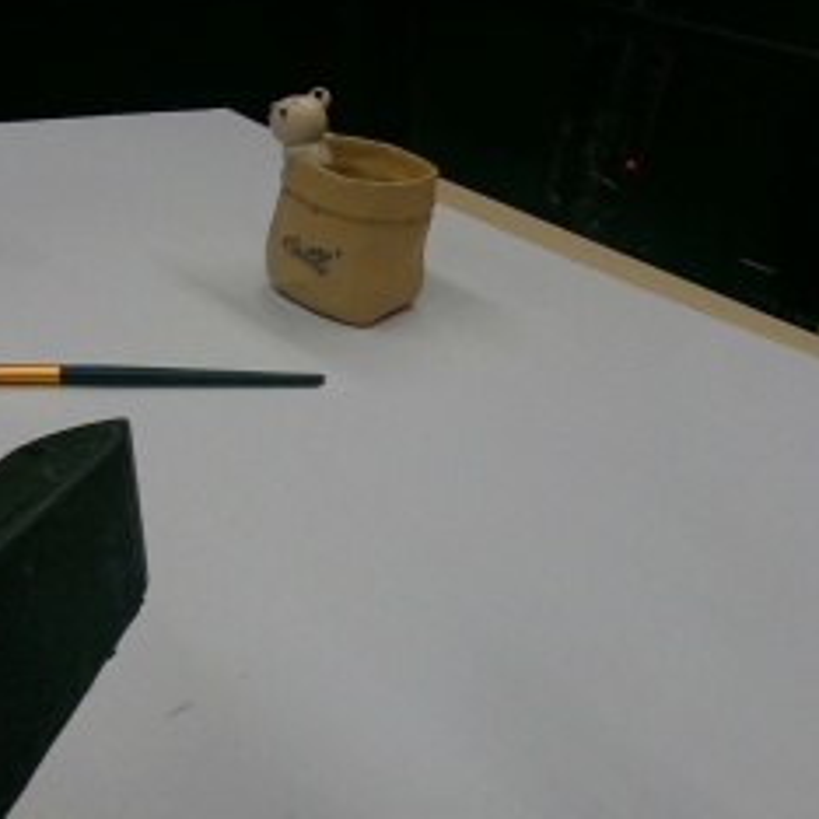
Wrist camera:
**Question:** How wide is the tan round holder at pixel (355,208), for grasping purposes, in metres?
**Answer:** 0.08

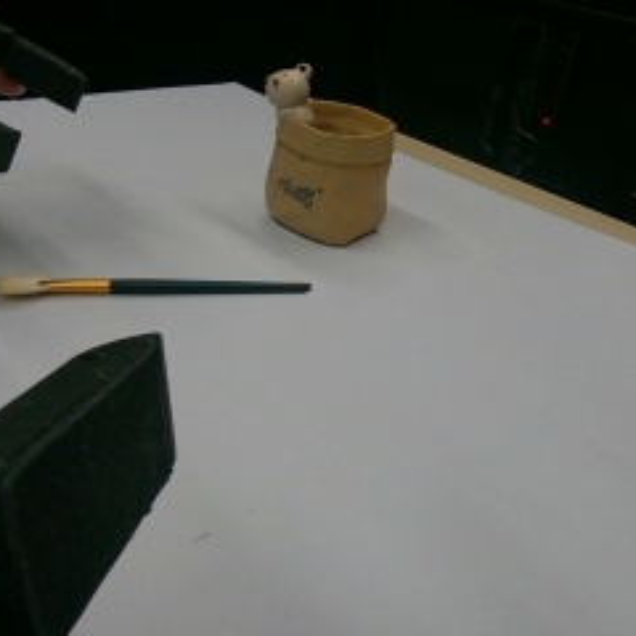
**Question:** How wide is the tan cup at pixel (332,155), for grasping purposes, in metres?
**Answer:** 0.08

